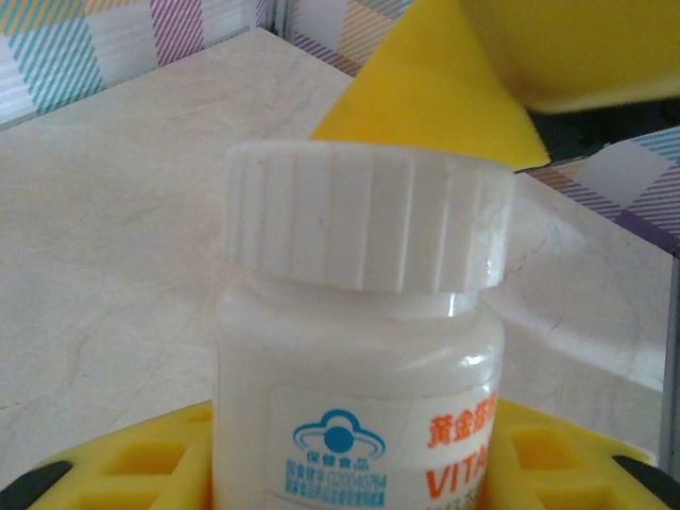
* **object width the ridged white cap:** 0.7 inches
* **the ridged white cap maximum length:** 1.6 inches
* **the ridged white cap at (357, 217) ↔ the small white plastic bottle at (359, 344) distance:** 0.6 inches
